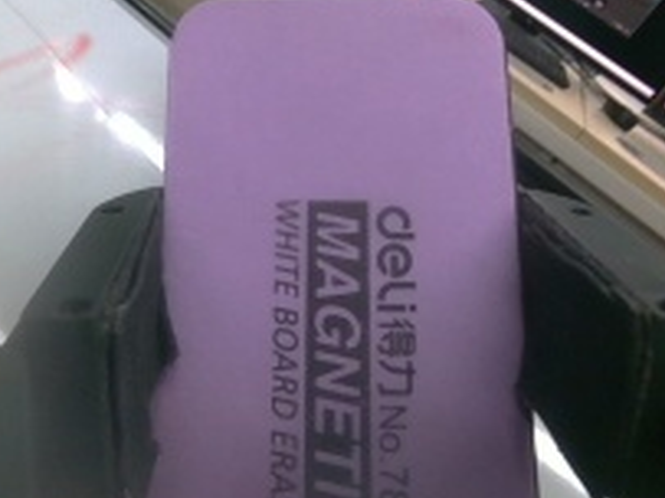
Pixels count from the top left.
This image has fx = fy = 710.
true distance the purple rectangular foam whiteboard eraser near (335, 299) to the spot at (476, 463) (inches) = 1
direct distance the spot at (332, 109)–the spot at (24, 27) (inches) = 3
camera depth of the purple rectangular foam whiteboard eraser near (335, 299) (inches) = 3
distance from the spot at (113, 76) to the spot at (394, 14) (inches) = 2
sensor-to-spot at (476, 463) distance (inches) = 3
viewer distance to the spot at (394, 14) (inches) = 4
